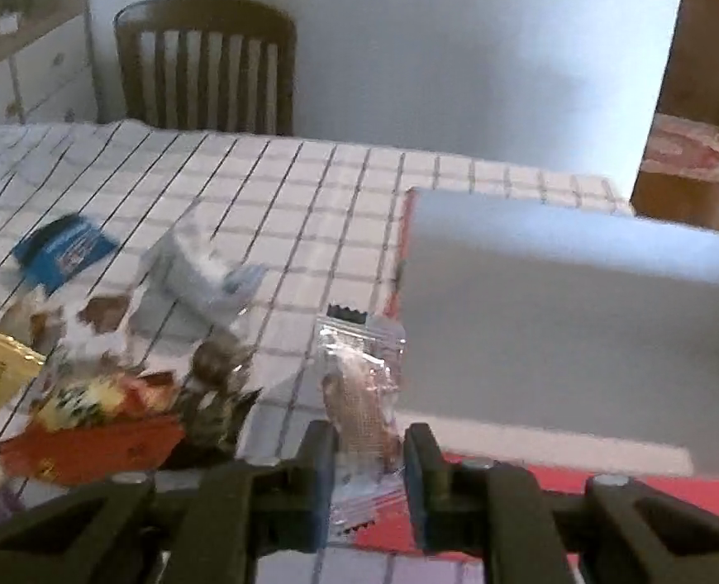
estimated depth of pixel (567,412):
40.9 cm.
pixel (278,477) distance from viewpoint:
9.8 cm.
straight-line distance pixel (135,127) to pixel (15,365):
57.7 cm.
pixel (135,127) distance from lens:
71.1 cm.
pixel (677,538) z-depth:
7.3 cm.
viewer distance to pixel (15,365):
20.5 cm.
